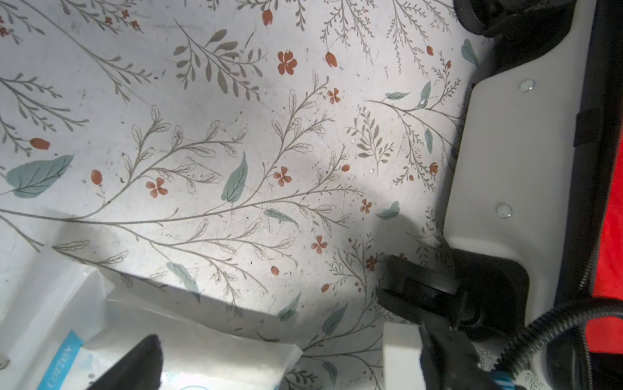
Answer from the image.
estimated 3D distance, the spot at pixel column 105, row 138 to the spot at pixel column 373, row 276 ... 23.1 cm.
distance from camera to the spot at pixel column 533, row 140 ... 22.0 cm.
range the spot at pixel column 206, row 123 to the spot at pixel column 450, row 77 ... 24.2 cm.
